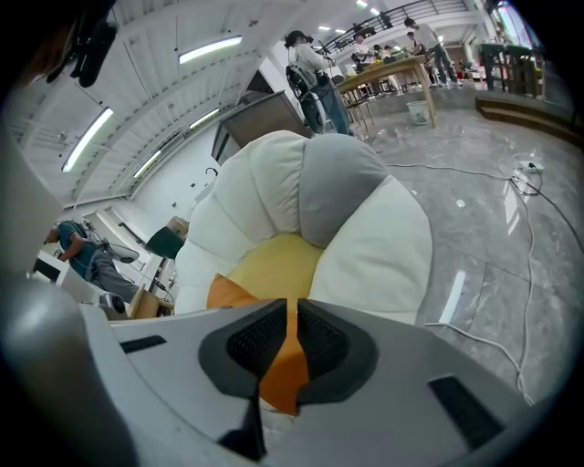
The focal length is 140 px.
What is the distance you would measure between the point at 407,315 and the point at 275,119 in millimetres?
983

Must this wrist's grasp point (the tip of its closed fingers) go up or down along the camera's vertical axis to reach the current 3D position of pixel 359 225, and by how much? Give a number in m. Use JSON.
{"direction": "up", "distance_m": 0.062}

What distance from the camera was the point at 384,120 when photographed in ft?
5.161

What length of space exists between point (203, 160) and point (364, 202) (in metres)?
5.838

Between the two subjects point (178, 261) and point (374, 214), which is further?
point (178, 261)

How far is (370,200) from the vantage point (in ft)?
0.859

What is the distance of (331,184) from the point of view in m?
0.309

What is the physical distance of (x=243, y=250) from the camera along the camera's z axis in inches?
22.43

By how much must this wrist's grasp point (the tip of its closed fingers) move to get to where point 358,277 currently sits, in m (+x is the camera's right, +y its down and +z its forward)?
(0.118, 0.024, 0.100)

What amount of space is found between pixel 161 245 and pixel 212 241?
289.4cm

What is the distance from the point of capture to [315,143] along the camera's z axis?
34.5cm

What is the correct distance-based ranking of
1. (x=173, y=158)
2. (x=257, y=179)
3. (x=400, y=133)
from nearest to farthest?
(x=257, y=179)
(x=400, y=133)
(x=173, y=158)

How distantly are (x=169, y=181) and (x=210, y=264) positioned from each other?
17.910ft

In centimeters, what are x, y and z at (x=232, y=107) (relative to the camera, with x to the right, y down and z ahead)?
(-222.1, -472.1, 398.1)

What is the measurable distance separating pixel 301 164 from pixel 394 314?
1.389ft

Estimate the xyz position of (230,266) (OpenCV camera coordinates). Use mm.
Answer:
(-254, 154, 548)

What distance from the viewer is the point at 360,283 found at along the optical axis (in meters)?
0.199

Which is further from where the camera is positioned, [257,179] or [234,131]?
[234,131]

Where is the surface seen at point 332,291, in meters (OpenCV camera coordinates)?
(0.077, 0.111, 0.233)

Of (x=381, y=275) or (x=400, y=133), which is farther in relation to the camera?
(x=400, y=133)

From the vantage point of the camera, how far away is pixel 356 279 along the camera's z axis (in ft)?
0.681

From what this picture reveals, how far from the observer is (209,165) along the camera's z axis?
4.489 metres

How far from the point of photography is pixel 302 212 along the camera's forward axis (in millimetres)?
426

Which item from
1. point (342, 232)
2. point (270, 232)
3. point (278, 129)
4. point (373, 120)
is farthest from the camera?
point (373, 120)

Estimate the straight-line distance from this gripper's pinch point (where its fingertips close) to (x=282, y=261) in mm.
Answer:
316

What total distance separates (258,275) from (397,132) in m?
1.936

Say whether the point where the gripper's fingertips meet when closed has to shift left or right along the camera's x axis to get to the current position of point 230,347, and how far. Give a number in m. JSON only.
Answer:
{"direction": "left", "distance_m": 0.019}
